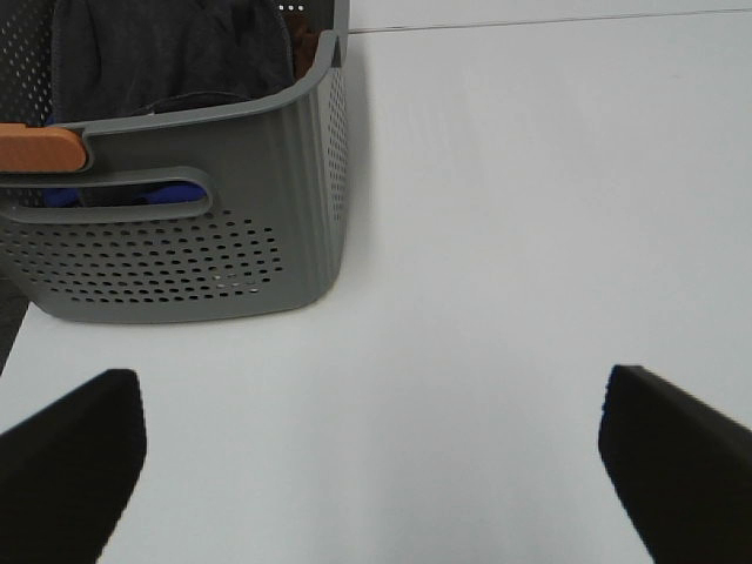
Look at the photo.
(1) How much more forward travel do the fingers need to be level with the grey perforated basket @ (x=235, y=248) (centimetres)? Round it. Leave out the unit.
Solution: 25
(2) How far across, left or right, is the grey perforated basket @ (x=235, y=248) from the jaws (centimetres)? Round it. Leave out the unit. Positive means right.
Solution: -8
